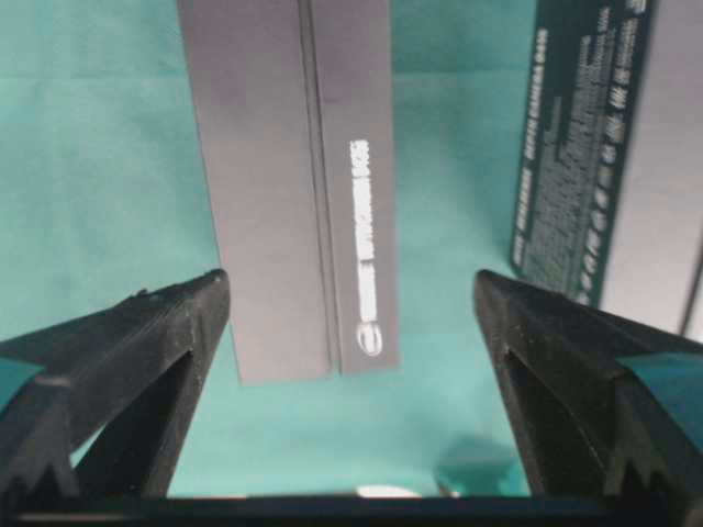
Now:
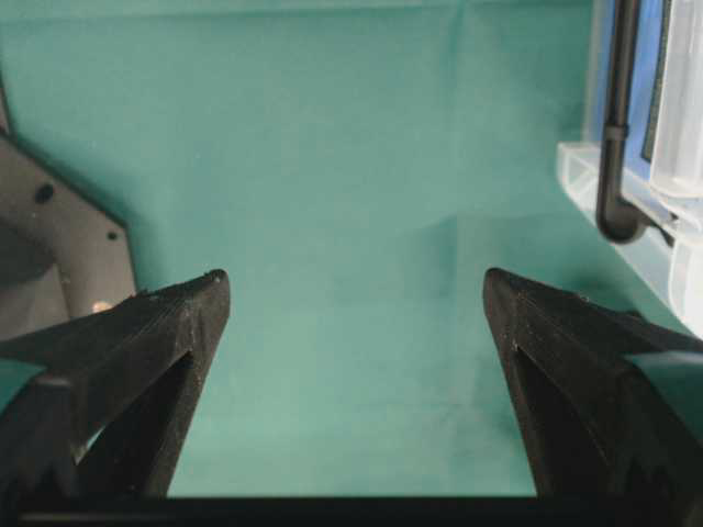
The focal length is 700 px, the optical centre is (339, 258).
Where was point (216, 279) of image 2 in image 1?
on the gripper
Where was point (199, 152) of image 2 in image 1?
out of view
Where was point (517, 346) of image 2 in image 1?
on the gripper
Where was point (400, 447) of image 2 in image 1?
out of view
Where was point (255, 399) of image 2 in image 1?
out of view
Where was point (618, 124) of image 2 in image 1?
out of view
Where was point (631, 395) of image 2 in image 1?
on the gripper
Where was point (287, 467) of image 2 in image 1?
out of view
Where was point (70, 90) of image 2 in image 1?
out of view
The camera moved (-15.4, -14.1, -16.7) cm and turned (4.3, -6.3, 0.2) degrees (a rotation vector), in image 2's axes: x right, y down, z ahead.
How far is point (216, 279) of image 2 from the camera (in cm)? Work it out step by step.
Match in image 1: it moves with the camera, so can't triangulate
Estimated depth ≈ 15.6 cm
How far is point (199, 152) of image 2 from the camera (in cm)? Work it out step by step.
Match in image 1: out of view, so can't triangulate
Estimated depth ≈ 37.1 cm
